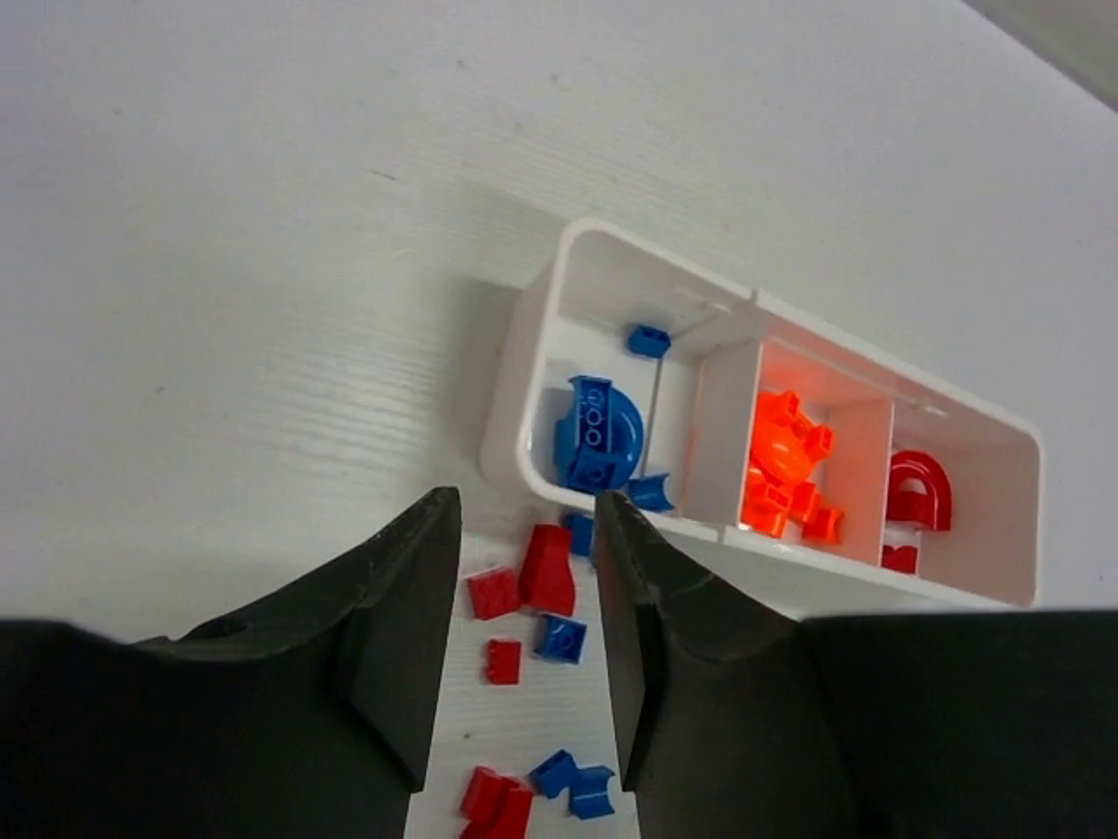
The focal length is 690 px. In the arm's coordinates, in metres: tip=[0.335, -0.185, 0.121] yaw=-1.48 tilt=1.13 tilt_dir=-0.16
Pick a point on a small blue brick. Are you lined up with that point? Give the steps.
Small blue brick: at (561, 645)
Spot straight below the gripper: (403, 524)
Error right in the picture ≈ 0.063 m
Error up in the picture ≈ -0.046 m
Picture right, in the arm's axes = (cos(yaw), sin(yaw)) = (cos(-1.48), sin(-1.48)) = (0.091, -0.996)
Picture up, in the arm's axes = (-sin(yaw), cos(yaw)) = (0.996, 0.091)
Move = error right · picture right + error up · picture up = 0.063 · (0.091, -0.996) + (-0.046) · (0.996, 0.091) = (-0.040, -0.067) m
Target = tip + move = (0.335, -0.185) + (-0.040, -0.067) = (0.295, -0.252) m
Distance to move = √((-0.040)² + (-0.067)²) = 0.078 m
Lined up (within 0.02 m)? 0.078 ≥ 0.02, so no
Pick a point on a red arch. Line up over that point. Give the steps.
Red arch: at (926, 507)
Spot straight below the gripper: (403, 524)
Error right in the picture ≈ 0.270 m
Error up in the picture ≈ 0.011 m
Picture right, in the arm's axes = (cos(yaw), sin(yaw)) = (cos(-1.48), sin(-1.48)) = (0.091, -0.996)
Picture up, in the arm's axes = (-sin(yaw), cos(yaw)) = (0.996, 0.091)
Move = error right · picture right + error up · picture up = 0.270 · (0.091, -0.996) + 0.011 · (0.996, 0.091) = (0.036, -0.268) m
Target = tip + move = (0.335, -0.185) + (0.036, -0.268) = (0.371, -0.453) m
Distance to move = √(0.036² + (-0.268)²) = 0.270 m
Already lined up (within 0.02 m)? 0.270 ≥ 0.02, so no
